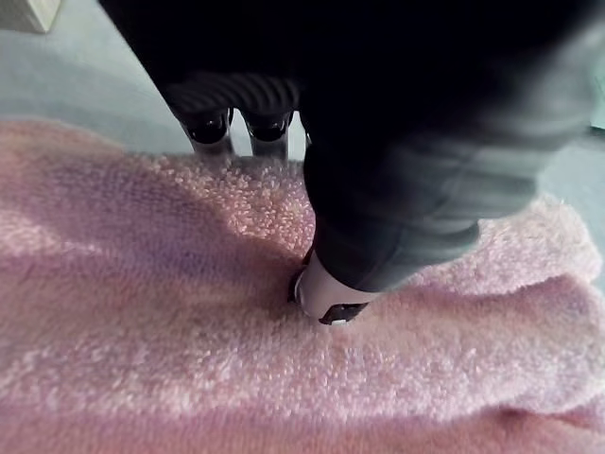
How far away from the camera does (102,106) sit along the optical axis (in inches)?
4.82

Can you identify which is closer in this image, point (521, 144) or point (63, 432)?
point (521, 144)

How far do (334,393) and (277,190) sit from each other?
7.9 centimetres

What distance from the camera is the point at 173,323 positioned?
0.101 meters

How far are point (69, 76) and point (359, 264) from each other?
149mm

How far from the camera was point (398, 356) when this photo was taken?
0.353 feet

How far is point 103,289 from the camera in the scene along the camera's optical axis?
0.105 meters

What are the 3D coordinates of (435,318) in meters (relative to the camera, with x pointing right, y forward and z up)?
(0.049, 0.113, -0.033)

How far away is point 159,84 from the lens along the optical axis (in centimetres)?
7.9

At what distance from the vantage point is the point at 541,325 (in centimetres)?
11.4

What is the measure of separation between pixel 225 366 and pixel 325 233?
0.199 feet

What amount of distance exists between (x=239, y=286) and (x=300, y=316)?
0.99 inches

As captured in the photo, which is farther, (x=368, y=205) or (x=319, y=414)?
(x=319, y=414)

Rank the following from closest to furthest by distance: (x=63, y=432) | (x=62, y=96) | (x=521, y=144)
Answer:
(x=521, y=144) → (x=63, y=432) → (x=62, y=96)

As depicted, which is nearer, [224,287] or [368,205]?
[368,205]

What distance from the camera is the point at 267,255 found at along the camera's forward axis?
111mm

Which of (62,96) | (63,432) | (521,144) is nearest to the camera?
(521,144)

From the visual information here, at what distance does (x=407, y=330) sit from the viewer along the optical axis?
0.363ft

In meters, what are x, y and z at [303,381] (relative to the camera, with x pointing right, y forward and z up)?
(-0.002, 0.102, -0.052)

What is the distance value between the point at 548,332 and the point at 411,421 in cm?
6.5

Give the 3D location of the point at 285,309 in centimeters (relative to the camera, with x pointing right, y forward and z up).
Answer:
(-0.9, 10.6, -2.8)

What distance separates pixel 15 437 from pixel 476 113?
162 millimetres

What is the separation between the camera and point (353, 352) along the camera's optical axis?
0.106 m
